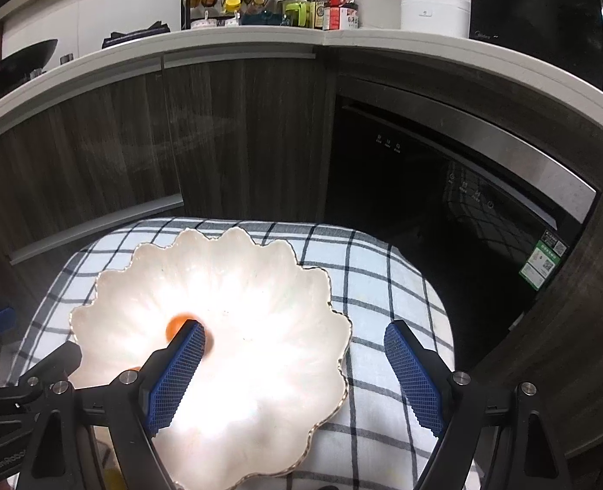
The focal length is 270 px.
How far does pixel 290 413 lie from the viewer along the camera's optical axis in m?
0.20

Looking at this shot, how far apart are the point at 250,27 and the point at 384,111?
1.109ft

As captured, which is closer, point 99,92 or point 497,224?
point 497,224

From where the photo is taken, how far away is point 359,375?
24.9 cm

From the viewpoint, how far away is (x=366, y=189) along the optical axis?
61.2 cm

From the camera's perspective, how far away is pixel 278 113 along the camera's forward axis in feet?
1.97

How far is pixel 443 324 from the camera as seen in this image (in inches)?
11.77

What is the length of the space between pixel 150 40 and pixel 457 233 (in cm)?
68.0

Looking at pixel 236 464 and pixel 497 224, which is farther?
pixel 497 224

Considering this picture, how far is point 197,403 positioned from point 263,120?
59.6 cm

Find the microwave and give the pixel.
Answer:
[541, 15]

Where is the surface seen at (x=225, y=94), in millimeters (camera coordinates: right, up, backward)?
(-169, 338, -512)

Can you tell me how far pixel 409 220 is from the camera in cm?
51.7

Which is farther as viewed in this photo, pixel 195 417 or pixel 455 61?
pixel 455 61

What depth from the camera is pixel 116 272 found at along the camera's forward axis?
0.26m

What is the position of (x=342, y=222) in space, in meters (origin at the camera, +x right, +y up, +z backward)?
(0.117, 0.064, -0.752)

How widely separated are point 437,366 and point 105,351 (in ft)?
1.00

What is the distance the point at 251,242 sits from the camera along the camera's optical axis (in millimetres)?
313
